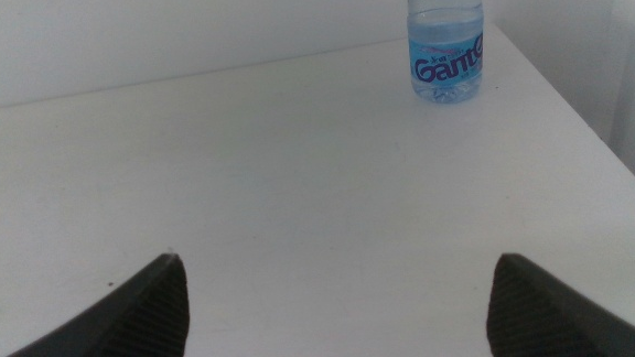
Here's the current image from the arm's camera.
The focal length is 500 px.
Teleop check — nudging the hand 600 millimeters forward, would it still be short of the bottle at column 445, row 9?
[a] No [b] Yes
a

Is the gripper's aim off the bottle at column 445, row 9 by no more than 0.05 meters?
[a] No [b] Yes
a

